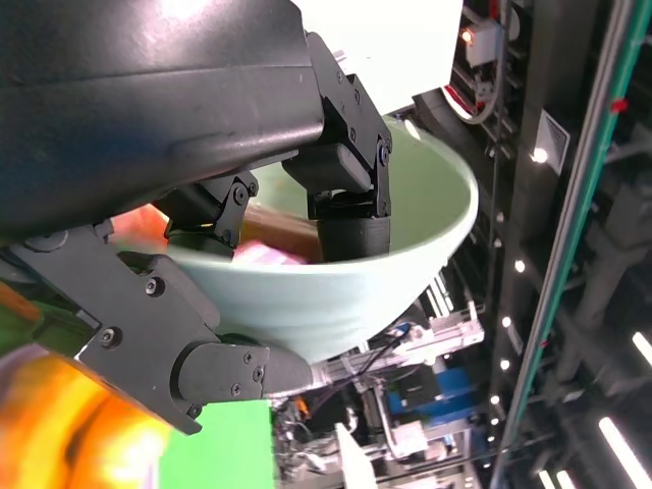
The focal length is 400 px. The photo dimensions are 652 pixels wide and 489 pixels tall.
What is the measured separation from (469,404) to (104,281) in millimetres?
7003

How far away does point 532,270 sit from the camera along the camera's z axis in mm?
4701

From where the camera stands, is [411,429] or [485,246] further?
[485,246]

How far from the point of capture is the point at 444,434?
6252mm

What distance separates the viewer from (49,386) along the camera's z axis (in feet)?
0.91

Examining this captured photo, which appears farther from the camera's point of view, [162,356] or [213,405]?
[213,405]

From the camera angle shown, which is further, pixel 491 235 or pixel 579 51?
pixel 491 235

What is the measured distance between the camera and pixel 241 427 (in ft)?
2.07

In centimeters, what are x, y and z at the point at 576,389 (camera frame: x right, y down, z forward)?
(309.2, 183.1, 500.1)

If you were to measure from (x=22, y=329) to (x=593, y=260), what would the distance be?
466.9 cm

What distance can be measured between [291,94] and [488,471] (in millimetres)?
7496

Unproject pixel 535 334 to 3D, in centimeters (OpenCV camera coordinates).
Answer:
(248.6, 109.3, 485.1)

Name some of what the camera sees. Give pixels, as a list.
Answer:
- bowl (388, 259)

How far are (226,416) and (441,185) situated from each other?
20.84 inches

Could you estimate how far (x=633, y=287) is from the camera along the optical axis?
3648 mm

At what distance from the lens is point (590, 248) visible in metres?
4.00

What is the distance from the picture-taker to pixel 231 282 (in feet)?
0.37

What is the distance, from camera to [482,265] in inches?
242.79
